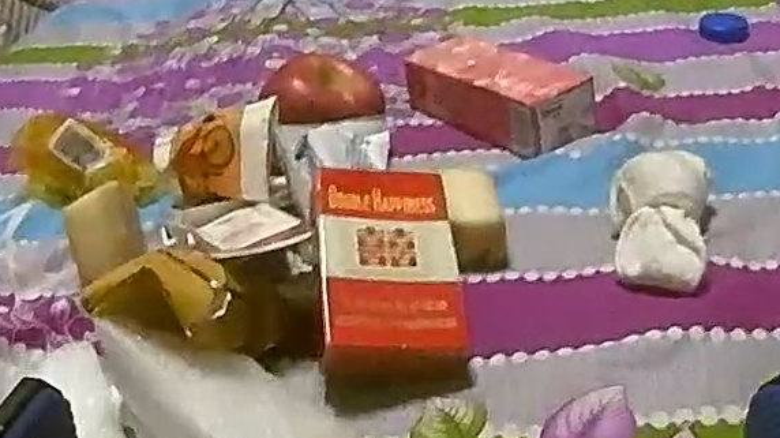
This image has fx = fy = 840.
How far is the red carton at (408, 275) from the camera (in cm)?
34.2
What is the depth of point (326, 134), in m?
0.428
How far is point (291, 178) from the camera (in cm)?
40.5
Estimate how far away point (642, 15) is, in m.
0.664
